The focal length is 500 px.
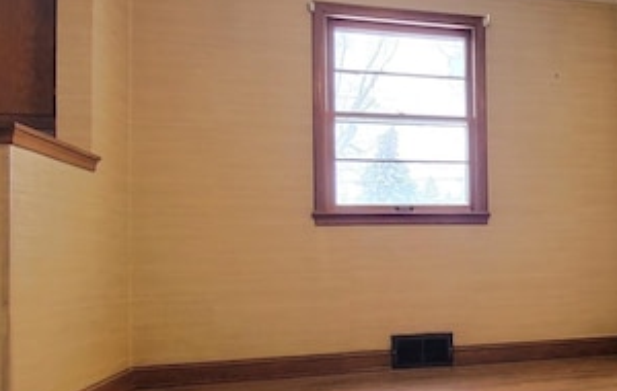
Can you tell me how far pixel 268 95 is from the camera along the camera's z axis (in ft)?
11.5

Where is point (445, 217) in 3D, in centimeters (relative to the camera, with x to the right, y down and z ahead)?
(96, 16, 333)

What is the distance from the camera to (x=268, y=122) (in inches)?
136

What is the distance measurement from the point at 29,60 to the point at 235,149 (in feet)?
3.55

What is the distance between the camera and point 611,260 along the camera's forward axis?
3266 mm

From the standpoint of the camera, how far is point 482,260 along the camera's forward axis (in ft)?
10.8

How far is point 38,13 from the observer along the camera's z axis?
315 centimetres

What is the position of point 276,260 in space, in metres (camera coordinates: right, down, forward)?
(-0.17, 0.44, 3.33)

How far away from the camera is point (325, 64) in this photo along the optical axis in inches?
139

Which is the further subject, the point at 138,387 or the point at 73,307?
the point at 138,387

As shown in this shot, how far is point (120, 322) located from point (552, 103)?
319cm

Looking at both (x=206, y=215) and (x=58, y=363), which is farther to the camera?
(x=206, y=215)

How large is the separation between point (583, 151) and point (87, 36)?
313 cm

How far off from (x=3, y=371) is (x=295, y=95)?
2.20 m

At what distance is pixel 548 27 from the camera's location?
3561 millimetres

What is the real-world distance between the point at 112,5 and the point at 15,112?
800mm

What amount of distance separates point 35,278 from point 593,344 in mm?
3336

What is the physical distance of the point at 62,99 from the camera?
2984 mm

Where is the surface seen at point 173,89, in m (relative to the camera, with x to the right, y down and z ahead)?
(-0.76, -0.60, 3.49)

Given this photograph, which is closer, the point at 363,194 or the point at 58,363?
the point at 58,363

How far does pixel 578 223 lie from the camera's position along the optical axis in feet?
10.9
